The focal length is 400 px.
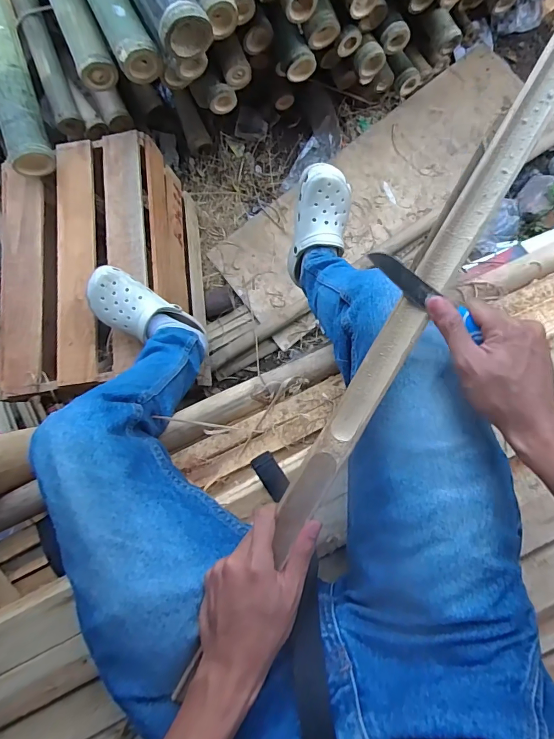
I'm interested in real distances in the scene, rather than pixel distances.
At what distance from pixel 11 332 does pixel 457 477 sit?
2.993 feet

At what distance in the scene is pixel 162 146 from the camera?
1236 millimetres

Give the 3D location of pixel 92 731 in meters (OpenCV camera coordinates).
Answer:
(-0.201, 0.399, 0.516)

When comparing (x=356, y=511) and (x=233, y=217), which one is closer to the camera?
(x=356, y=511)

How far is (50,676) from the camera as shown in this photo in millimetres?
497

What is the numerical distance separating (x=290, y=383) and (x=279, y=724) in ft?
1.071

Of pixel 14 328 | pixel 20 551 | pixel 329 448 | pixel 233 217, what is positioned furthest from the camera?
pixel 233 217

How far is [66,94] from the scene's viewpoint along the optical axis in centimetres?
103.4

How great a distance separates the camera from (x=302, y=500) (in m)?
0.367

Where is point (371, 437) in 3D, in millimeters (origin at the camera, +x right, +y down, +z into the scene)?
(92, 61, 382)

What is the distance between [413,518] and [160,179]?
3.184 ft

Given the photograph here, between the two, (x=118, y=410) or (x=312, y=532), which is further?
(x=118, y=410)

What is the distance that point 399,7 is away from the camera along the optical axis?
36.50 inches

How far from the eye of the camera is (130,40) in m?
0.702

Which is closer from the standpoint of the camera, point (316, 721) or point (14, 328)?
point (316, 721)

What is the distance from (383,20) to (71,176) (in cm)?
85.7

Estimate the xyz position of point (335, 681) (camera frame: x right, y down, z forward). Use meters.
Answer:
(0.050, 0.245, 0.347)

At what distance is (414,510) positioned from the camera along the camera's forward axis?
35.2 cm

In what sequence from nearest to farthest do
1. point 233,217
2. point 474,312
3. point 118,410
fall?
point 474,312
point 118,410
point 233,217

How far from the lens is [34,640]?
0.498 metres

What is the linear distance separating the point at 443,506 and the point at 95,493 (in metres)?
0.314

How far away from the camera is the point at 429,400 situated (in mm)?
354

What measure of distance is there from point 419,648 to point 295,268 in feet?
2.054
